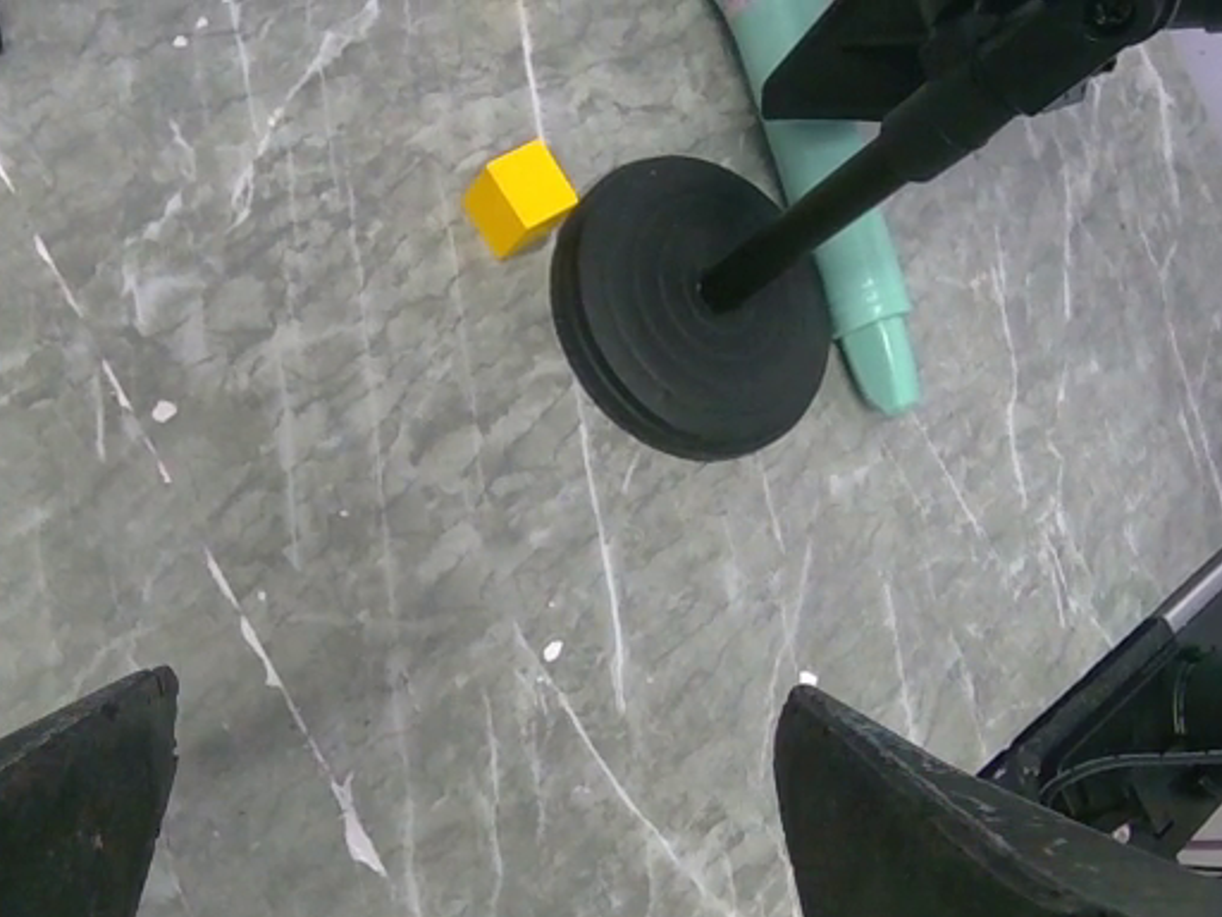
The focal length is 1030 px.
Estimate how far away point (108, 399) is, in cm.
29.6
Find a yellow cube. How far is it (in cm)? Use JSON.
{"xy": [521, 194], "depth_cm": 33.6}
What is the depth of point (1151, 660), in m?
0.47
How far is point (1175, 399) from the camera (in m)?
0.51
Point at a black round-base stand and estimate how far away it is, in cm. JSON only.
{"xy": [698, 373], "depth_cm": 36.4}
